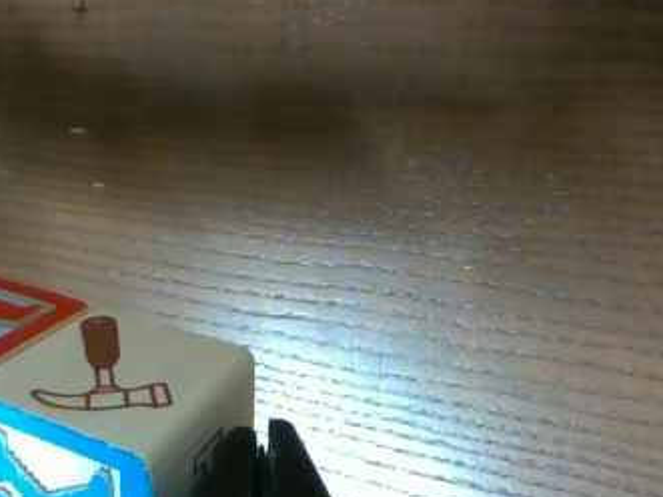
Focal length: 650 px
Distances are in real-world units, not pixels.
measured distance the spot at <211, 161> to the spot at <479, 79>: 7 centimetres.
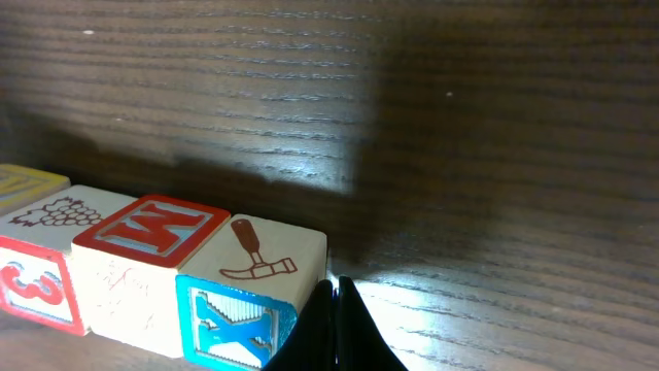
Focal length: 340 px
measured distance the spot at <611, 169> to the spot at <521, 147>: 2 centimetres.
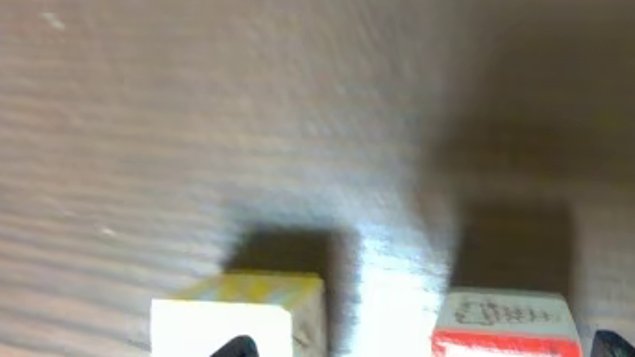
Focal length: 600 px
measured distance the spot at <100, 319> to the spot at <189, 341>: 5 centimetres.
